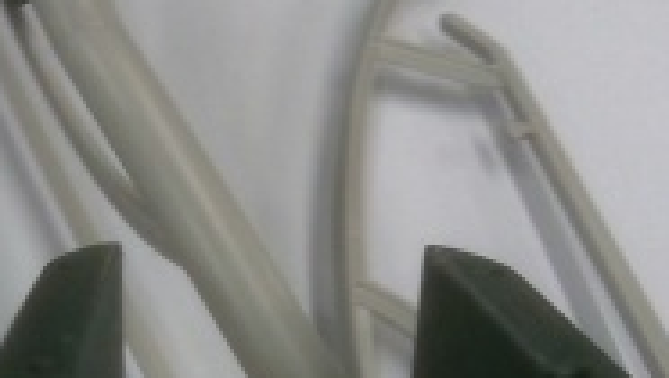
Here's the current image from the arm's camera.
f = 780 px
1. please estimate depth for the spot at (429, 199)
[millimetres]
About 270 millimetres from the camera.
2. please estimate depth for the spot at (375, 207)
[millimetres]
About 260 millimetres from the camera.
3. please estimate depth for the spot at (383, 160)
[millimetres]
About 274 millimetres from the camera.
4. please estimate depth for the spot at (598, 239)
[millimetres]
About 272 millimetres from the camera.
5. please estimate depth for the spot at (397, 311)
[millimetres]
About 228 millimetres from the camera.
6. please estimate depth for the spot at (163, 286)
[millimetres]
About 217 millimetres from the camera.
